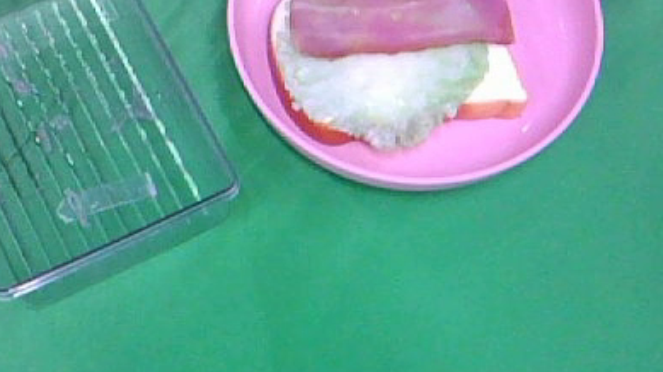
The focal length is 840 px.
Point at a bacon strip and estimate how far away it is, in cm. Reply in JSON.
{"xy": [430, 12], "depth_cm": 47.2}
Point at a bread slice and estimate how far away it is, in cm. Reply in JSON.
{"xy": [498, 98], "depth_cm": 46.8}
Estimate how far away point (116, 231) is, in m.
0.461
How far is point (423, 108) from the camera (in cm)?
46.2
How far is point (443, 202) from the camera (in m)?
0.474
